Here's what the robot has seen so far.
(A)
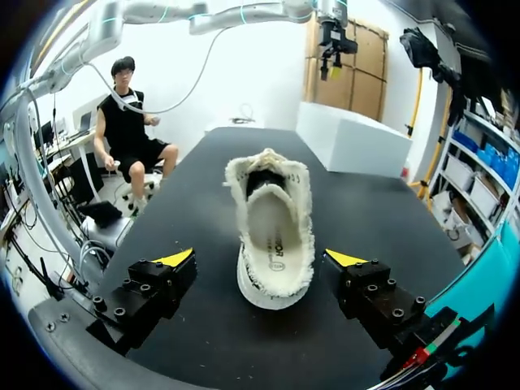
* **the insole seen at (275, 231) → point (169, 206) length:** 0.187 m
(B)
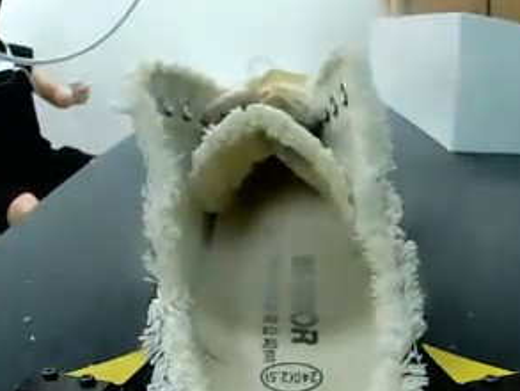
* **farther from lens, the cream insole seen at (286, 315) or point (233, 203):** point (233, 203)
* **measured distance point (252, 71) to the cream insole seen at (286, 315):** 1.481 m
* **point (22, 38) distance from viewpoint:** 1.477 m
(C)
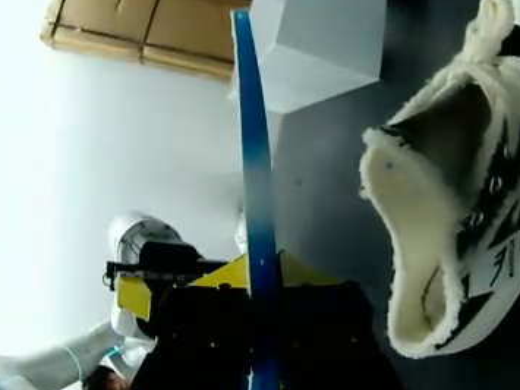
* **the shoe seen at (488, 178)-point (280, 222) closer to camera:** the shoe seen at (488, 178)
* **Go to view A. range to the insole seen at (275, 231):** 0.207 m
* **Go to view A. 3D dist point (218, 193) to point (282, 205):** 0.150 m
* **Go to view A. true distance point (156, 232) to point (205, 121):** 1.501 m
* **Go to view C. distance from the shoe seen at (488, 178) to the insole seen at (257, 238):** 0.099 m
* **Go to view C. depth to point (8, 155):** 1.252 m
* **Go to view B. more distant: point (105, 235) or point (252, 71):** point (252, 71)
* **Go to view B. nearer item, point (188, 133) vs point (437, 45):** point (188, 133)
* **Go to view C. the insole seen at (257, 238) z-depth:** 0.090 m
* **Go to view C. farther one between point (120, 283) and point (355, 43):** point (355, 43)
